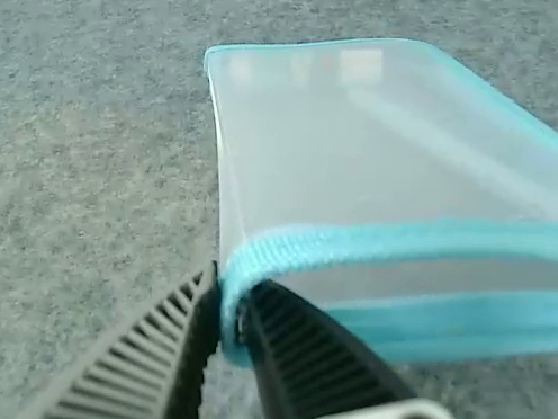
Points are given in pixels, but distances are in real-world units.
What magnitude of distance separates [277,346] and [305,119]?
15.8 centimetres

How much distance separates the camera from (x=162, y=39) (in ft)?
0.984

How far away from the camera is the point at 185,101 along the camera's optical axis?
26.7cm

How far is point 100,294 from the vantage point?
0.212 m

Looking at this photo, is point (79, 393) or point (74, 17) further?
point (74, 17)

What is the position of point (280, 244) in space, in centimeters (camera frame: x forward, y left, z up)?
(11.8, 0.0, -0.8)

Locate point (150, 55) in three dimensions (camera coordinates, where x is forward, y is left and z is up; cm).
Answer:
(29.1, 7.5, 8.9)

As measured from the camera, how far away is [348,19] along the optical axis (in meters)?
0.297

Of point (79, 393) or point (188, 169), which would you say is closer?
point (79, 393)

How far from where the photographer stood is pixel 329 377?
89mm

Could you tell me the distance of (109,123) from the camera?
26.4cm

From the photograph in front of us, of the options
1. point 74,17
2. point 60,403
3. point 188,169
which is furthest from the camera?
point 74,17

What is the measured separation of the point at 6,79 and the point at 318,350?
276mm

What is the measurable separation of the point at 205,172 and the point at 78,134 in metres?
0.076

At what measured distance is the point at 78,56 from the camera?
0.296 meters

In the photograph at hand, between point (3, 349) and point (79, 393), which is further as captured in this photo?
point (3, 349)

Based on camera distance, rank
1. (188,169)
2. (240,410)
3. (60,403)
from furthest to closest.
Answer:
(188,169), (240,410), (60,403)

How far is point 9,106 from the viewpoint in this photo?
10.98 inches

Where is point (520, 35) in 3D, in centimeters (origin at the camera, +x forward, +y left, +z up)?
(26.7, -12.7, 9.2)

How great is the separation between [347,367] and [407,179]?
0.137 meters

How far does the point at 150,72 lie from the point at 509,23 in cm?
19.8

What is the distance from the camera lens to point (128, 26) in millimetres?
309

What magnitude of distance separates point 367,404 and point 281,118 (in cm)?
17.6
